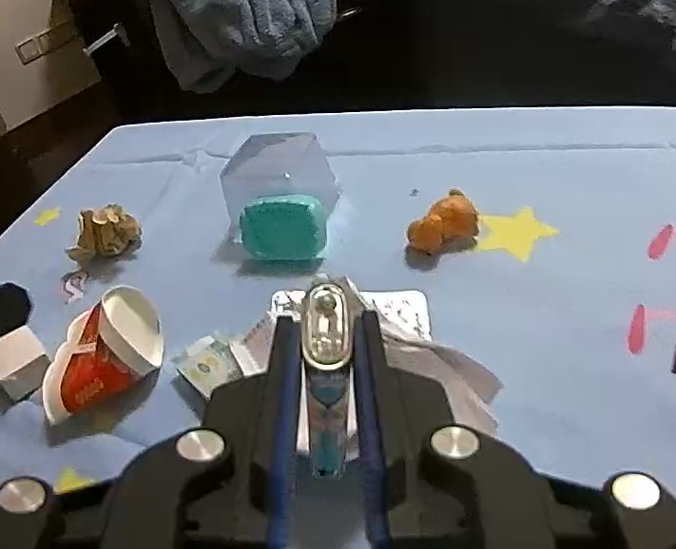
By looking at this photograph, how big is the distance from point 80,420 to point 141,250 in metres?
0.15

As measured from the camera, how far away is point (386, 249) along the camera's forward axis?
35.0 centimetres

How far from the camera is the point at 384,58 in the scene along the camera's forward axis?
0.95 metres

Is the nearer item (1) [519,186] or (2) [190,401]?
(2) [190,401]

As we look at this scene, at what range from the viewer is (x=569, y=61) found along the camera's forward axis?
61.5 cm

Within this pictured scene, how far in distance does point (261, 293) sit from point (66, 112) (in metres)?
2.12

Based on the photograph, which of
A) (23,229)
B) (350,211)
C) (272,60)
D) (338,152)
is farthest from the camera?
(272,60)

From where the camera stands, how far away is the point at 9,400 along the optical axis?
0.33 meters

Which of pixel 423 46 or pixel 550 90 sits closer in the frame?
pixel 550 90

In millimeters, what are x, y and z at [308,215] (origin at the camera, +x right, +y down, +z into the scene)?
(-17, -35, 340)

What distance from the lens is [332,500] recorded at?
0.24 m

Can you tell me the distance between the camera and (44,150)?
2.10 m

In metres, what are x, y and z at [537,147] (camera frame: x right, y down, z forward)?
(0.140, -0.086, 0.385)

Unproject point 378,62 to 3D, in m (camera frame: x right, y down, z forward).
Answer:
(0.072, -0.364, 0.959)

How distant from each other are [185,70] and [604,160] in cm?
64.2

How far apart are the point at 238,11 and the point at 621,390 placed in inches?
27.15

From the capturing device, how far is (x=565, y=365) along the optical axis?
25.8cm

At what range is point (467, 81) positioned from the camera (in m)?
0.81

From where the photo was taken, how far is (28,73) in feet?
6.40

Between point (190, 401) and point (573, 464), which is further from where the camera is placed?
point (190, 401)

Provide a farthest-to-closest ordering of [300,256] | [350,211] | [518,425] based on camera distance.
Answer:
[350,211], [300,256], [518,425]

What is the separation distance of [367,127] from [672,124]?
0.24 meters

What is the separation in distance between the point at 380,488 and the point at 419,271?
0.25m
